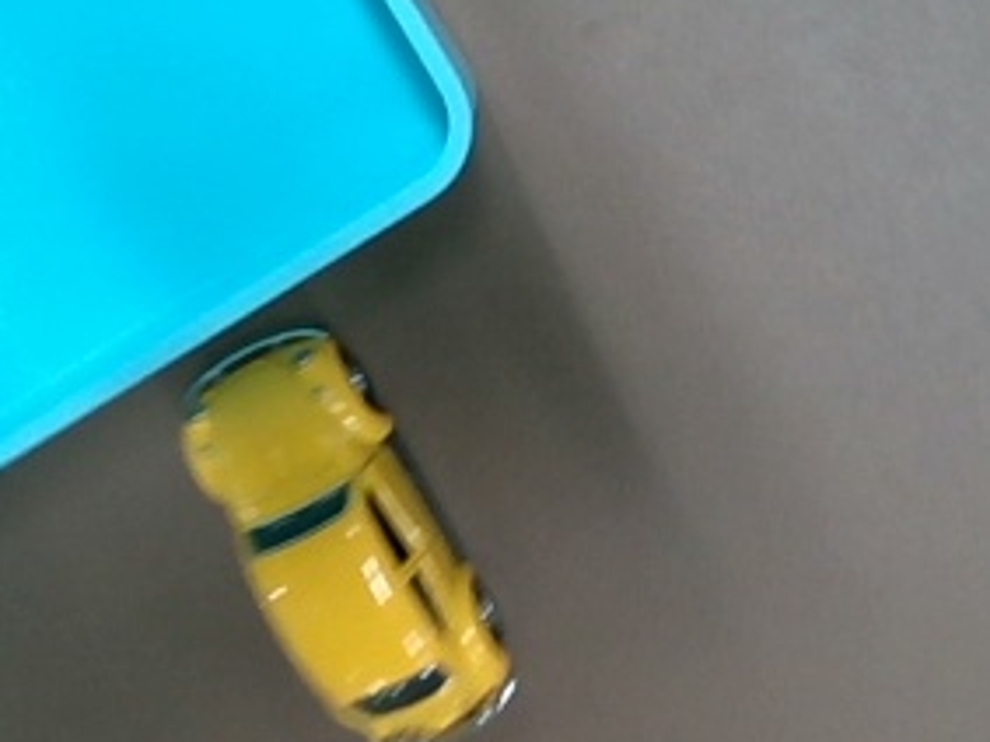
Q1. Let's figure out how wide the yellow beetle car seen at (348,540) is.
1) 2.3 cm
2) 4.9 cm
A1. 2

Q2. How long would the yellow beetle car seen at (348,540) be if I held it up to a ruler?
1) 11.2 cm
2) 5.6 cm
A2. 1

